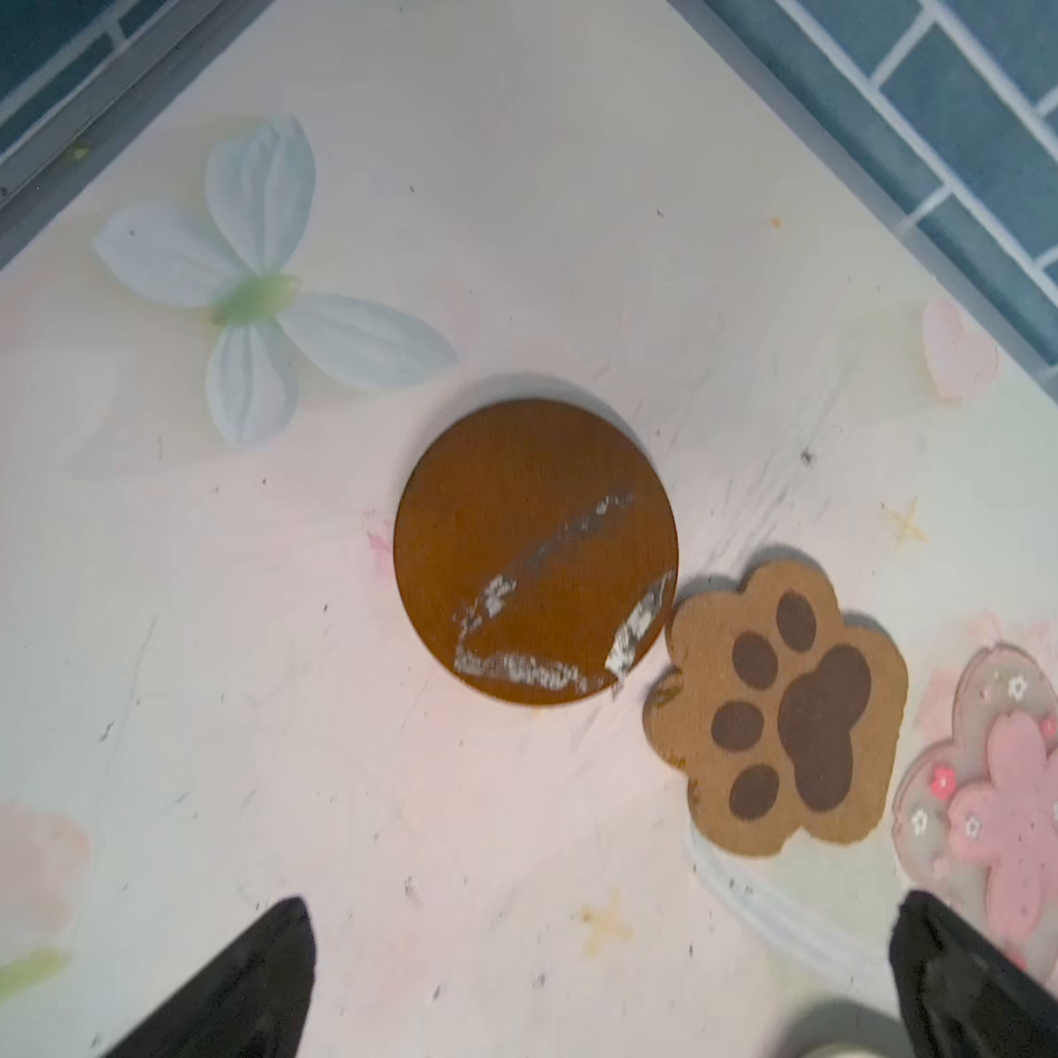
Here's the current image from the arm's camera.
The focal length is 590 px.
### Determine whether the dark brown disc at (x=537, y=560) is wider than 300mm. Yes or no?
no

### How far is the dark brown disc at (x=537, y=560) from me, looking through this camera, in mm? Leave out the unit.
231

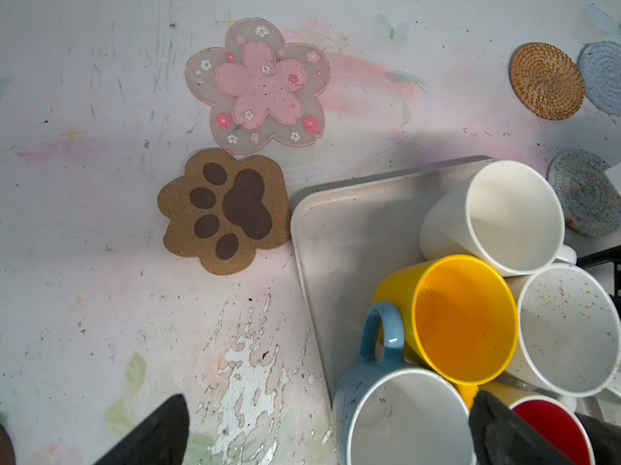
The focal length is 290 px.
### Determine whether the pink flower coaster at (x=260, y=80) is wider than 200mm. Yes or no?
no

### How far is the pink flower coaster at (x=260, y=80) from me, looking through this camera, in mm? Leave out the unit.
315

